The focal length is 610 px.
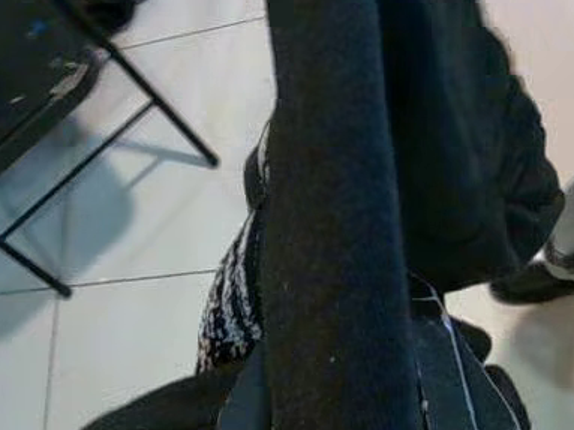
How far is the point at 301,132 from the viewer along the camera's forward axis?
0.247ft

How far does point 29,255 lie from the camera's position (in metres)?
1.11

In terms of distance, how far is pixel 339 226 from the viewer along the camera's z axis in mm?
70

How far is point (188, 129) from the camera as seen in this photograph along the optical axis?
3.376ft

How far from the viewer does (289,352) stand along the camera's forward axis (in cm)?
7.0

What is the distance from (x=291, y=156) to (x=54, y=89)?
836 mm

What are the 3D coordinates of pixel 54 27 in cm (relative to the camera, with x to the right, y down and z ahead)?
(-32.6, -26.4, 86.7)

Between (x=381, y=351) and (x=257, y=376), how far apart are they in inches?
0.89

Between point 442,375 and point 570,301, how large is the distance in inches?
34.43

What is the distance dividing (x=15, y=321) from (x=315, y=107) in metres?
1.12

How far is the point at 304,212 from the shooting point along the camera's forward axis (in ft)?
0.24

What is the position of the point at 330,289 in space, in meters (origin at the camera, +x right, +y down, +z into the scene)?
(0.005, 0.008, 0.069)

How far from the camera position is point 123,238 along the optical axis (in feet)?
3.52

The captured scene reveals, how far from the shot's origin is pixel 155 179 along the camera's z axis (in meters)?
1.10

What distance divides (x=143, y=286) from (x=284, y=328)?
39.04 inches

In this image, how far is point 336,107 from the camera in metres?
0.07

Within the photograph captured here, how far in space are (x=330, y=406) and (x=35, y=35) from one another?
3.036 ft

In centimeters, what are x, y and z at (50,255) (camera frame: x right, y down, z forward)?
(-42.2, 7.2, 110.1)
